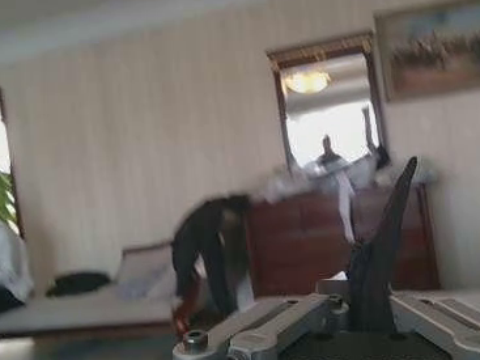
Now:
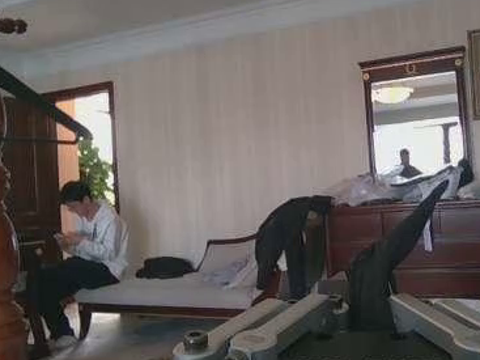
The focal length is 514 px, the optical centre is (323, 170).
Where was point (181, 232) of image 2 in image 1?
[91, 244]
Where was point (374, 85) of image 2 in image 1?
[284, 75]
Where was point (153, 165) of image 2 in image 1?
[56, 174]
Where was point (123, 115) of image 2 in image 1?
[16, 123]
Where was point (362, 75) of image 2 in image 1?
[271, 64]
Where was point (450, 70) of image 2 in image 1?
[359, 54]
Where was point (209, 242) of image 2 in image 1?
[124, 252]
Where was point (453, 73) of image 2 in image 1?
[362, 58]
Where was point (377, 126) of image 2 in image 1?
[290, 117]
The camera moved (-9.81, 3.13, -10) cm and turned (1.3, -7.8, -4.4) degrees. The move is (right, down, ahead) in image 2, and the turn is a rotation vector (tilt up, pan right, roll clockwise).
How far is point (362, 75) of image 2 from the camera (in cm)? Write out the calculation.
Match in image 1: (271, 64)
Lens distortion: small
Corrected for the turn = (271, 64) rotated by (-1.3, 7.8, 4.4) degrees = (349, 75)
Parallax in x = 349 - 362 = -13 px
Pixels from centre = 349 - 323 = 26 px
Depth = (focal length * move right - pixels from centre * move ahead) / parallax = (514 * (-9.81) - 26 * (-10)) / (-13) = (-5042.34 - (-260)) / (-13) = -4782.34 / (-13) = 367.9 cm
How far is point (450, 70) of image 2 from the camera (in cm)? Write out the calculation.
Match in image 1: (359, 54)
Lens distortion: small
Corrected for the turn = (359, 54) rotated by (-1.3, 7.8, 4.4) degrees = (439, 70)
Parallax in x = 439 - 450 = -11 px
Pixels from centre = 439 - 323 = 116 px
Depth = (focal length * move right - pixels from centre * move ahead) / parallax = (514 * (-9.81) - 116 * (-10)) / (-11) = (-5042.34 - (-1160)) / (-11) = -3882.34 / (-11) = 352.9 cm
